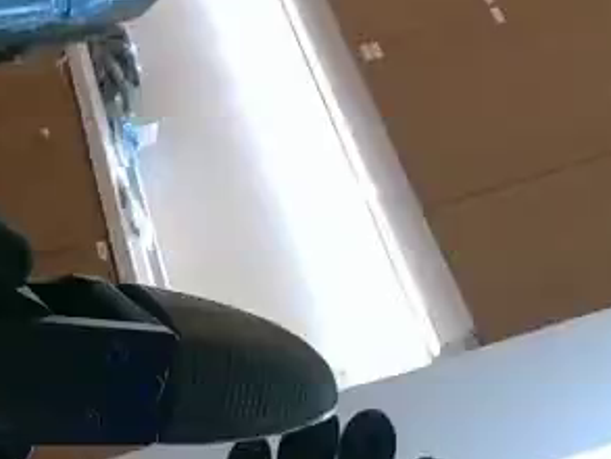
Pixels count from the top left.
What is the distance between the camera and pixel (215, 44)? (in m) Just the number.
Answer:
2.31
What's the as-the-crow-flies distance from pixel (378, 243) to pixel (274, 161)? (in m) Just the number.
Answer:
0.35
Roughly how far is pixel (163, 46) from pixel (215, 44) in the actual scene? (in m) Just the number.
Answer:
0.15
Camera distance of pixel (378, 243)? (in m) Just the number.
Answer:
2.11
